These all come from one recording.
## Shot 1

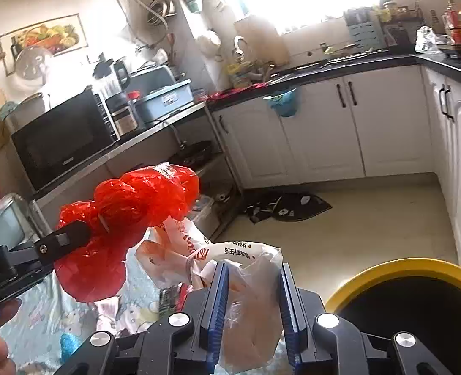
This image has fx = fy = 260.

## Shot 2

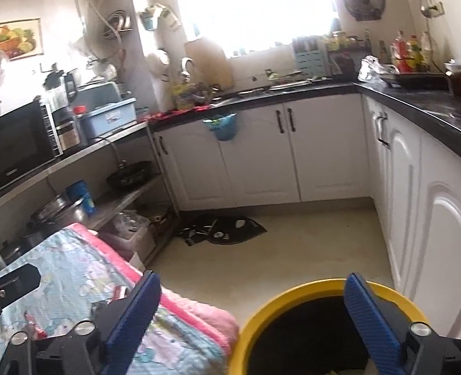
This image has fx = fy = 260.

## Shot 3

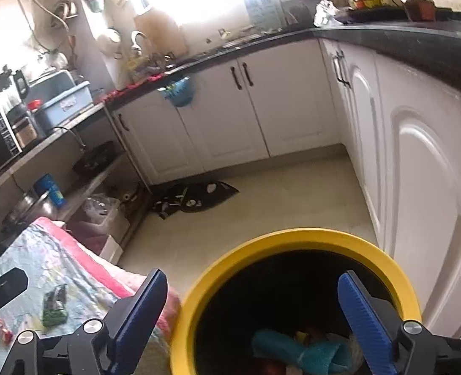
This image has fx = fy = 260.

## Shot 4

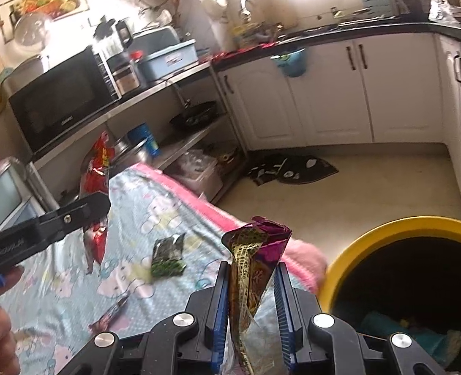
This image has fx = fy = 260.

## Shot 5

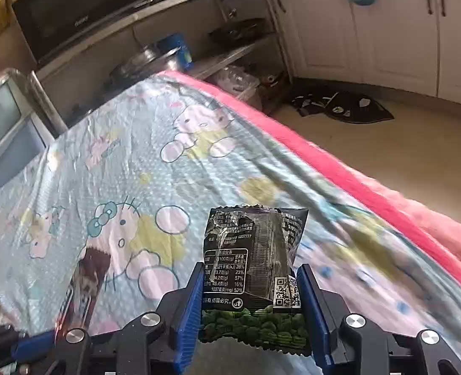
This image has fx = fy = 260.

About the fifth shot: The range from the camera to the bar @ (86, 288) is 6 inches.
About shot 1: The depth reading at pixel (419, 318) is 12 inches.
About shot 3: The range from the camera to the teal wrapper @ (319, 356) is 12 inches.
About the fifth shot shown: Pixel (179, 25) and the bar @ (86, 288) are 58 inches apart.
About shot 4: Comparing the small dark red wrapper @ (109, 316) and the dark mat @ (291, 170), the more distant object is the dark mat.
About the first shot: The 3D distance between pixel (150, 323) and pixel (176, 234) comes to 11 inches.
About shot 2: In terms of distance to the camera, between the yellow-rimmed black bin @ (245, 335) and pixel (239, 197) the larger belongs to pixel (239, 197).
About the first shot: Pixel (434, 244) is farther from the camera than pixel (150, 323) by 19 inches.
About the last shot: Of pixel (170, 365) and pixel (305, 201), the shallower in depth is pixel (170, 365).
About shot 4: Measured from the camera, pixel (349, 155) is 55 inches away.
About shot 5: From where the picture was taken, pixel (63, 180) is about 14 inches away.
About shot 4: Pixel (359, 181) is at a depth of 48 inches.
